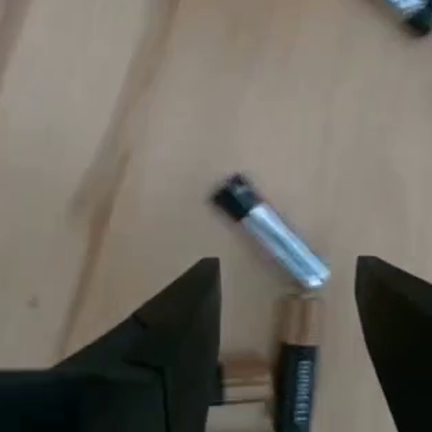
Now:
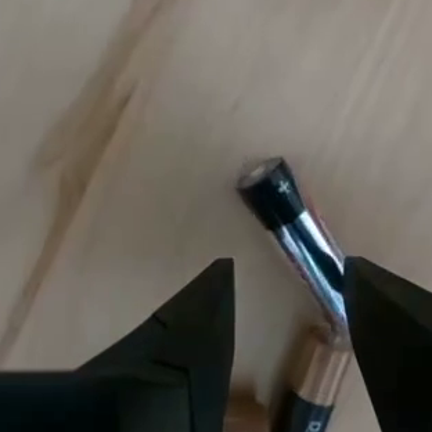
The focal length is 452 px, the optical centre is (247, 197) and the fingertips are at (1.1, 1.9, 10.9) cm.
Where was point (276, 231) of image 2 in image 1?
[241, 222]
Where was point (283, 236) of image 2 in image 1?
[246, 225]
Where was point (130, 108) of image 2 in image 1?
[132, 159]
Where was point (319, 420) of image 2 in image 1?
[307, 359]
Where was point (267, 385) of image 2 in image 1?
[265, 350]
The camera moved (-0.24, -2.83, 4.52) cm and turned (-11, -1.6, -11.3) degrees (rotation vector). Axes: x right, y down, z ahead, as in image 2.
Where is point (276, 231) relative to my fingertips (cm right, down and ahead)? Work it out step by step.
Same point in image 1: (241, 222)
Lens distortion: small
Corrected for the turn = (241, 222) rotated by (11, 1.6, 11.3) degrees = (257, 135)
Parallax in y = 135 - 231 = -96 px
Pixels from centre = 135 - 197 = -62 px
Depth = (focal length * move down - pixels from centre * move ahead) / parallax = (452 * (-2.83) - (-62) * 4.52) / (-96) = (-1279.16 - (-280.24)) / (-96) = -998.92 / (-96) = 10.4 cm
Right of the camera = (x - centre x) * depth / focal length = (276 - 247) * 10.4 / 452 = 0.7 cm
Down from the camera = (y - centre y) * depth / focal length = (231 - 197) * 10.4 / 452 = 0.8 cm
Offset = (right, down, depth) - fingertips = (0.7, 0.8, 10.4) - (1.1, 1.9, 10.9) = (-0.4, -1.1, -0.5) cm
If I closed now, would that point be between the fingertips? maybe
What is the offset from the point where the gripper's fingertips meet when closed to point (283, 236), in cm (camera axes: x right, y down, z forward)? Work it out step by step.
Same point in image 1: (246, 225)
Lens distortion: small
Corrected for the turn = (246, 225) rotated by (11, 1.6, 11.3) degrees = (262, 139)
Parallax in y = 139 - 236 = -97 px
Pixels from centre = 139 - 197 = -58 px
Depth = (focal length * move down - pixels from centre * move ahead) / parallax = (452 * (-2.83) - (-58) * 4.52) / (-97) = (-1279.16 - (-262.16)) / (-97) = -1017 / (-97) = 10.5 cm
Right of the camera = (x - centre x) * depth / focal length = (283 - 247) * 10.5 / 452 = 0.8 cm
Down from the camera = (y - centre y) * depth / focal length = (236 - 197) * 10.5 / 452 = 0.9 cm
Offset = (right, down, depth) - fingertips = (0.8, 0.9, 10.5) - (1.1, 1.9, 10.9) = (-0.3, -1.0, -0.4) cm
If I closed now, would that point be between the fingertips? maybe
